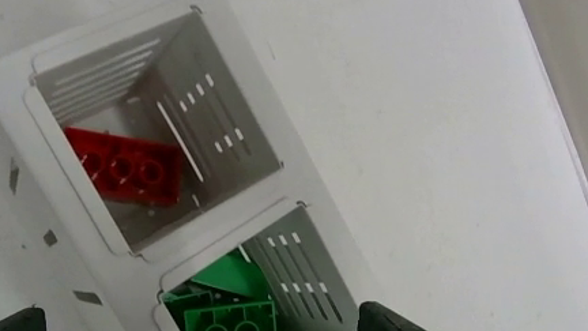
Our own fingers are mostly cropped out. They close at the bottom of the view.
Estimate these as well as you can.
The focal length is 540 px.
Q1. Say whether the white bin at (165,70) is left of the gripper. Reply YES or NO.
A1. YES

Q2. how far till the fingertips are even with the white bin at (165,70)
A2. 0.158 meters

